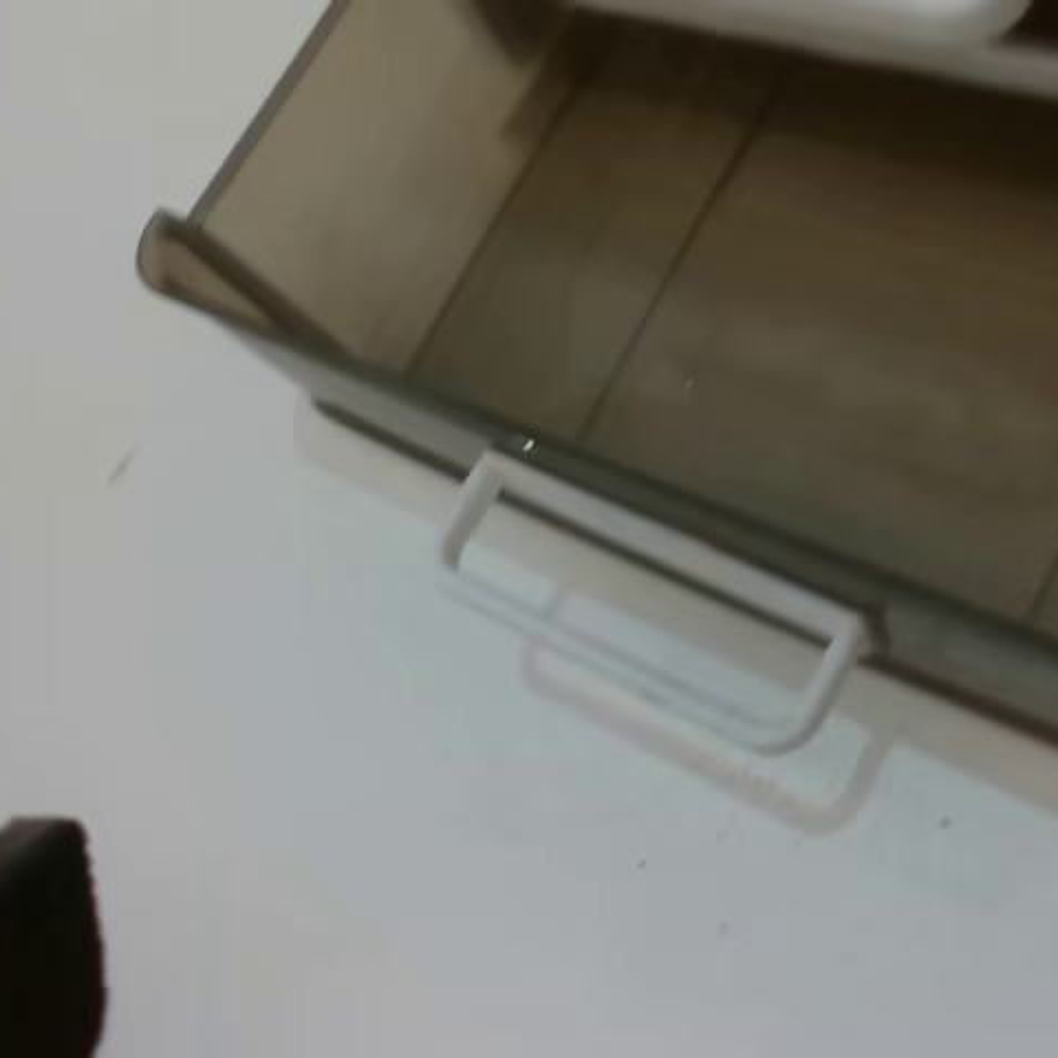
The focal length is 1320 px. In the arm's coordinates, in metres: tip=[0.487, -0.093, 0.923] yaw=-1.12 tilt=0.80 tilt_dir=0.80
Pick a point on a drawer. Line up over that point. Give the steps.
Drawer: pixel (821, 333)
Spot straight below the gripper: (900, 962)
Offset right in the picture ≈ -0.007 m
Offset up in the picture ≈ 0.171 m
Picture right, in the arm's axes = (cos(yaw), sin(yaw)) = (cos(-1.12), sin(-1.12)) = (0.436, -0.900)
Picture up, in the arm's axes = (-sin(yaw), cos(yaw)) = (0.900, 0.436)
Move = offset right · picture right + offset up · picture up = -0.007 · (0.436, -0.900) + 0.171 · (0.900, 0.436) = (0.151, 0.081) m
Goal = tip + move = (0.487, -0.093) + (0.151, 0.081) = (0.638, -0.012) m
Distance to move = √(0.151² + 0.081²) = 0.171 m
Lined up before moving (within 0.02 m)? 0.171 ≥ 0.02, so no
